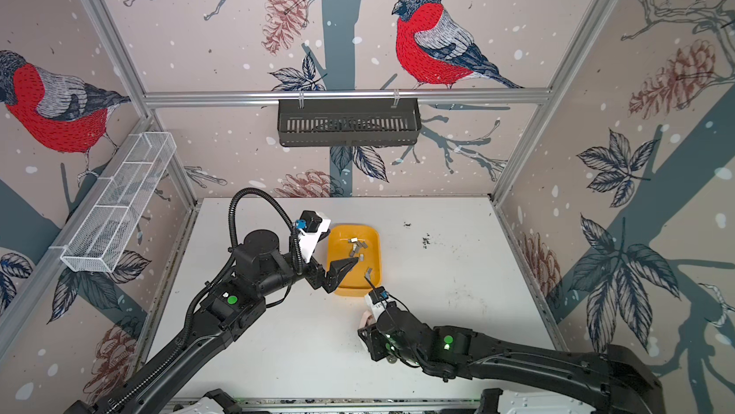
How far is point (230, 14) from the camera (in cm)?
81.2
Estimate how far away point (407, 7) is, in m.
0.804
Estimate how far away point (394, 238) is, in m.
1.112
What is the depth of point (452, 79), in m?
0.935
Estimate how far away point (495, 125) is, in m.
1.044
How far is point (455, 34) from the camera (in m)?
0.848
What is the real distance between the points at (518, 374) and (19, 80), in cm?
100.9
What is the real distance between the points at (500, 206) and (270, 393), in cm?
106.6
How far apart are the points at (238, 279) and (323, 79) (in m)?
0.669
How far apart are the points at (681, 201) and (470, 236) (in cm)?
55.9
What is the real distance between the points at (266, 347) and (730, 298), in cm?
92.7
